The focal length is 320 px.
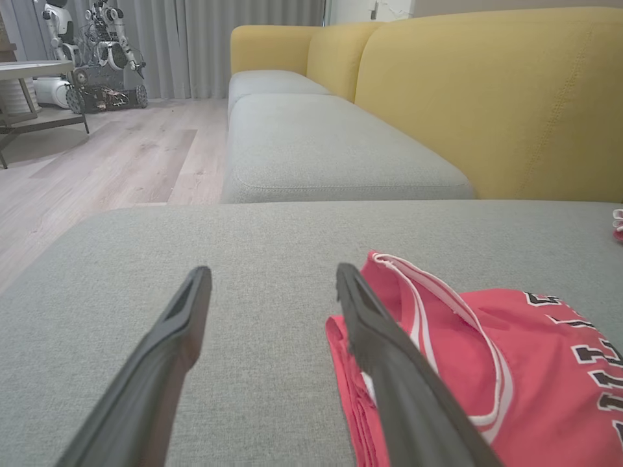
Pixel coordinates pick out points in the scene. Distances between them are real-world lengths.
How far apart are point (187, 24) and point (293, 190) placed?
11.063 feet

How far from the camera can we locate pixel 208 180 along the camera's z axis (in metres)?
1.483

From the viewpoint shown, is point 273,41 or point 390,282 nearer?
point 390,282

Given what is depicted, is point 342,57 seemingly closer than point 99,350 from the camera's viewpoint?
No

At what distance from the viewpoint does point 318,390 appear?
22.8 cm

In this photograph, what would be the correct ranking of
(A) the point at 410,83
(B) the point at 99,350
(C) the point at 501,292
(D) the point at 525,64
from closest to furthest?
(B) the point at 99,350 → (C) the point at 501,292 → (D) the point at 525,64 → (A) the point at 410,83

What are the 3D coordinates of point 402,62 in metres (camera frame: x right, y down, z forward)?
(0.311, -0.591, 1.154)

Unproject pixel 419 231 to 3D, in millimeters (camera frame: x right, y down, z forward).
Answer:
(138, -3, 430)

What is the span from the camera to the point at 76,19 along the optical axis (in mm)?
2707

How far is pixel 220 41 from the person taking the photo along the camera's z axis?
3.222 m

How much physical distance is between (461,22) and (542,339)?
97.8cm

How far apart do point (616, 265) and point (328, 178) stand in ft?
1.492

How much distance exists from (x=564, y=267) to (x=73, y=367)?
1.639ft

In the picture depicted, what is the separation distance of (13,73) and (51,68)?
0.713ft

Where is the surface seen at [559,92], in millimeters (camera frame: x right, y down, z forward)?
(454, -259, 630)

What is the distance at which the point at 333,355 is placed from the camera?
25.1 cm

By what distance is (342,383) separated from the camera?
231 mm

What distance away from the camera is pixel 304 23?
10.899 feet

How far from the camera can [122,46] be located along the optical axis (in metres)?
2.679

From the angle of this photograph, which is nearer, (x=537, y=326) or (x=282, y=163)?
(x=537, y=326)

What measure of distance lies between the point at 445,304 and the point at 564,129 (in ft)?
1.943

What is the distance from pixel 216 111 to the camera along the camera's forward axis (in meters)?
2.881

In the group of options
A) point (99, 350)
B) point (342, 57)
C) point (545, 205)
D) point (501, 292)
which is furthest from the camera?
point (342, 57)
